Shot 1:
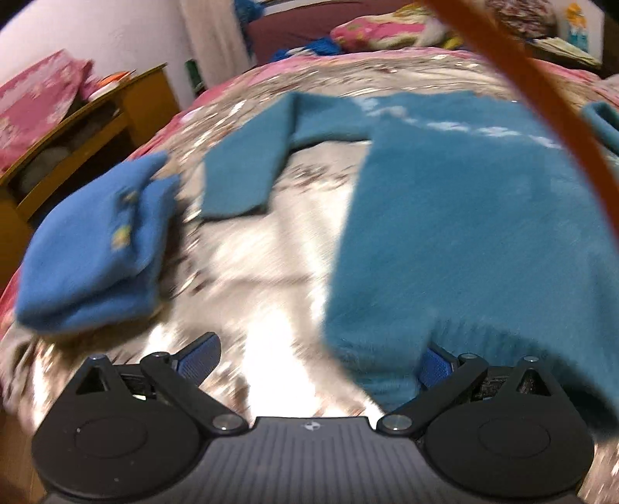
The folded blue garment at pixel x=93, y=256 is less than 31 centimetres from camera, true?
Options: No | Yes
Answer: Yes
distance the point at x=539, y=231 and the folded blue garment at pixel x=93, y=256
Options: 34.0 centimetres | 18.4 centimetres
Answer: 34.0 centimetres
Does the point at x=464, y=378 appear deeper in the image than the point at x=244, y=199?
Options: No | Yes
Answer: No
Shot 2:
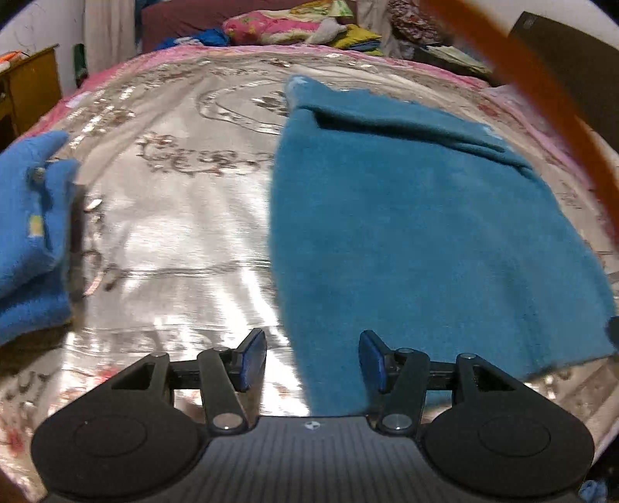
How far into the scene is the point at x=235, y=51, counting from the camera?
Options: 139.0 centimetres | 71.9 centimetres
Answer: 71.9 centimetres
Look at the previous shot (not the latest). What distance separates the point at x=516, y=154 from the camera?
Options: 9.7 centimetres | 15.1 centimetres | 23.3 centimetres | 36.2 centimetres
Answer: 23.3 centimetres
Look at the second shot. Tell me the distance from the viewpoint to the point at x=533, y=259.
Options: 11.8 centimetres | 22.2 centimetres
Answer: 22.2 centimetres
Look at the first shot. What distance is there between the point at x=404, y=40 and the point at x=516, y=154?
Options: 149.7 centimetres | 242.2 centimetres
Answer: 149.7 centimetres
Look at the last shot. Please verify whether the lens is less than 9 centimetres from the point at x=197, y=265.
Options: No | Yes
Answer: No
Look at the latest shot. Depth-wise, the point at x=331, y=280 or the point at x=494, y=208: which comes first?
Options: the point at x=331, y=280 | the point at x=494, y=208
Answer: the point at x=331, y=280
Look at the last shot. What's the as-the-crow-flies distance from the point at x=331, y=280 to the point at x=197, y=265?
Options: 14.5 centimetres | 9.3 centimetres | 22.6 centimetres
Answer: 9.3 centimetres
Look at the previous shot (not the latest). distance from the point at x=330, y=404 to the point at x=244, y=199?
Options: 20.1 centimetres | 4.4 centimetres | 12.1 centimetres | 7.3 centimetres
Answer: 20.1 centimetres
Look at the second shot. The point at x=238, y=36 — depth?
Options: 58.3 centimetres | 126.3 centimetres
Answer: 126.3 centimetres
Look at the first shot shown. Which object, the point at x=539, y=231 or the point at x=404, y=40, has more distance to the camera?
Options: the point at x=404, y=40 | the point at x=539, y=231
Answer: the point at x=404, y=40
